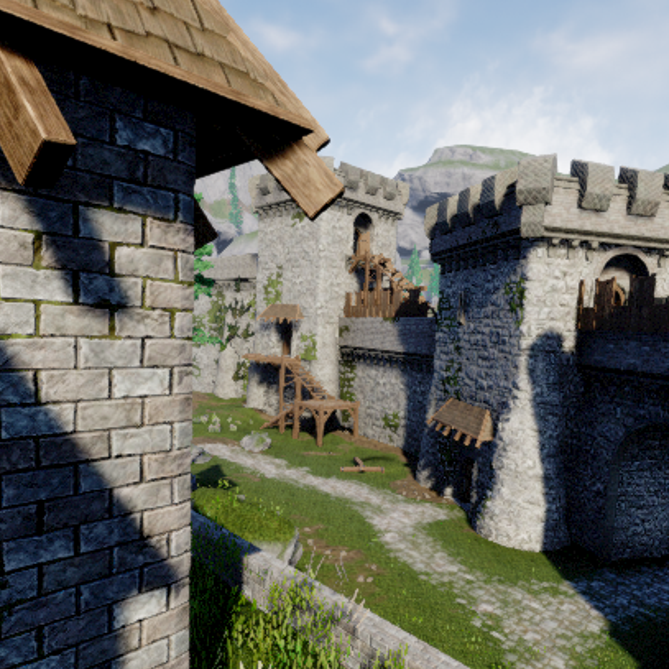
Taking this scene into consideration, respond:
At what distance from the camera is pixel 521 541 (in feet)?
75.3

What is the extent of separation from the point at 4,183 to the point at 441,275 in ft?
102

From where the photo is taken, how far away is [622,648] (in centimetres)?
1563

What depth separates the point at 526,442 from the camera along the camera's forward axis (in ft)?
76.4

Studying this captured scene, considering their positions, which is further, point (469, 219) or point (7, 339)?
point (469, 219)

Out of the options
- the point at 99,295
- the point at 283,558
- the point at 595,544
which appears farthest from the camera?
the point at 595,544

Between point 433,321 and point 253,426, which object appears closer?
point 433,321

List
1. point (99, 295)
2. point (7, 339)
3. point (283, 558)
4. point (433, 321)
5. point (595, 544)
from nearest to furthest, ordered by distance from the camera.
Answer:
point (7, 339)
point (99, 295)
point (283, 558)
point (595, 544)
point (433, 321)

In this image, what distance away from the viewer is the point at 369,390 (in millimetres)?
43990

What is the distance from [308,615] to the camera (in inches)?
350

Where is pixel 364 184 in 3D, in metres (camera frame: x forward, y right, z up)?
(48.79, 2.70, 13.34)

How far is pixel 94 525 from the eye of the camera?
10.3ft

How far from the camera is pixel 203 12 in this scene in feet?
11.2

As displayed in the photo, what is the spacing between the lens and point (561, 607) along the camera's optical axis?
17990 mm

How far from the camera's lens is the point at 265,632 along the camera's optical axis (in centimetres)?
778

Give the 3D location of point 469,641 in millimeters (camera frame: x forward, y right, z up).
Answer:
(15702, 4230, -9663)

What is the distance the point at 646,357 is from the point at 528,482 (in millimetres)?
7320

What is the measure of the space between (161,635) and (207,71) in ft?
11.8

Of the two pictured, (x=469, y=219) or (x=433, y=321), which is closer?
(x=469, y=219)

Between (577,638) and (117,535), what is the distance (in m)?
18.0

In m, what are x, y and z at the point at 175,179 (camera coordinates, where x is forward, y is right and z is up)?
(3.45, -1.01, 0.97)

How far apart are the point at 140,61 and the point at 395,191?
50203 mm

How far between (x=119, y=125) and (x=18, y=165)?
3.11 feet
